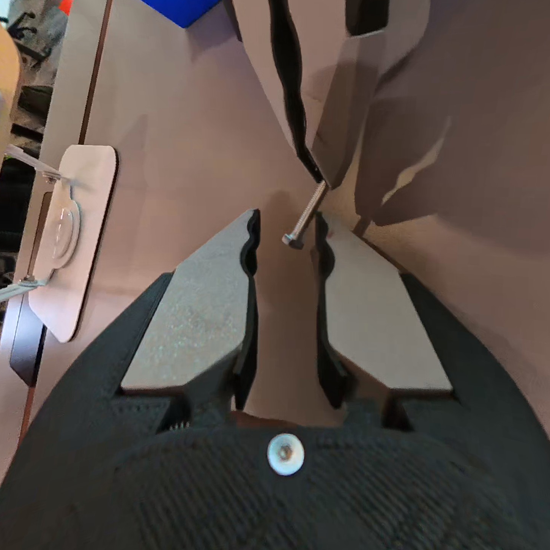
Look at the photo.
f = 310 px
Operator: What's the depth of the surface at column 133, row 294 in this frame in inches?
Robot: 11.4 inches
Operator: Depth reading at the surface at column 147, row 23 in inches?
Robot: 12.5 inches
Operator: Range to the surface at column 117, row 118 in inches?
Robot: 13.4 inches
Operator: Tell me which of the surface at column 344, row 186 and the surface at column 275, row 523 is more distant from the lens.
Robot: the surface at column 344, row 186
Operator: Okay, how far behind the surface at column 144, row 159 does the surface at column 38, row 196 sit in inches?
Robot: 7.3 inches
